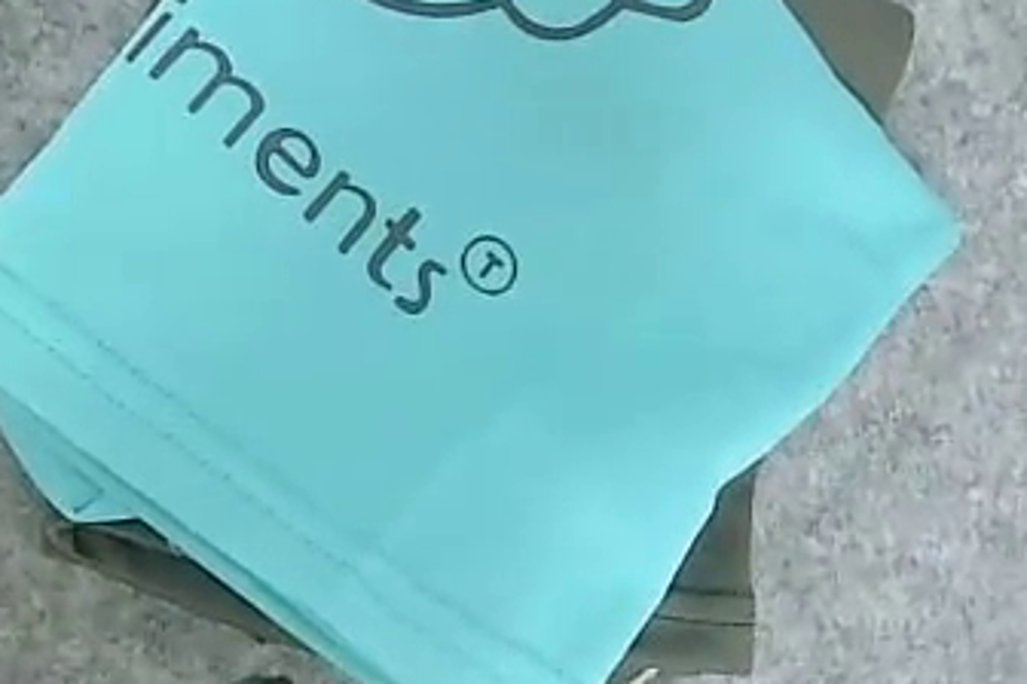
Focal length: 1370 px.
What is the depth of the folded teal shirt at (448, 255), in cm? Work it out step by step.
Actual size ≈ 13.8 cm
Opposite edges: (150, 13), (726, 481)
Apparent size = √((726 − 150)² + (481 − 13)²) = 742 px
Distance = focal length × actual size / apparent size = 1370 × 13.8 / 742 = 25.5 cm
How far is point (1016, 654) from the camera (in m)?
0.350
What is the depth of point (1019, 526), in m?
0.348
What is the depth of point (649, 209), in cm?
27.7
